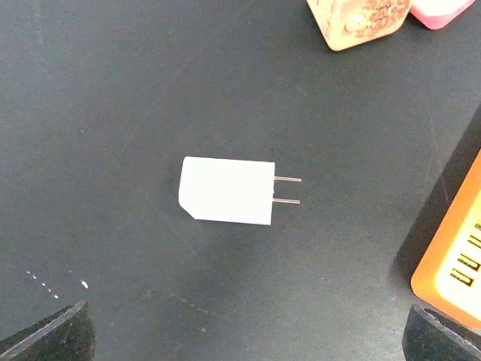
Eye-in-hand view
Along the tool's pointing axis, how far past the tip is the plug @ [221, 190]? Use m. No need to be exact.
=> 0.10 m.
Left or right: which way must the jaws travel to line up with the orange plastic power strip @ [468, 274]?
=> Right.
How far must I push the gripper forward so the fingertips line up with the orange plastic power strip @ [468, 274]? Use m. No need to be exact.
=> 0.08 m.
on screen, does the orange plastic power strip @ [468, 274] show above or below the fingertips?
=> Above.
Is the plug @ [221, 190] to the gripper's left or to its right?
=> Left.
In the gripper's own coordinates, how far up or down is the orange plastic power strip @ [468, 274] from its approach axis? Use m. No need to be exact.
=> Down by 0.04 m.
